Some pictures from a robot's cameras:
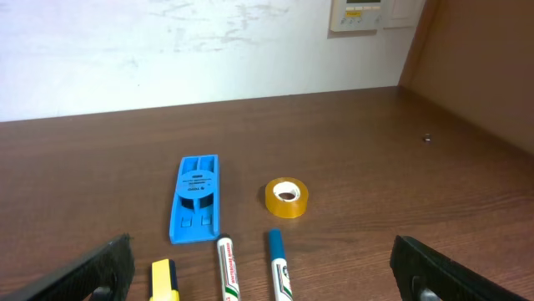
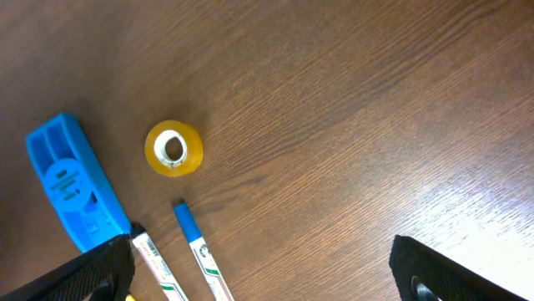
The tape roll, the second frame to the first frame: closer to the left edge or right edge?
right edge

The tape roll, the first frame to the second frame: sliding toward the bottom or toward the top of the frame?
toward the top

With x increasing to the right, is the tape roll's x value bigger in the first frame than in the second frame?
yes

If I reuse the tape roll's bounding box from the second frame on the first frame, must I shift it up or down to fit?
down

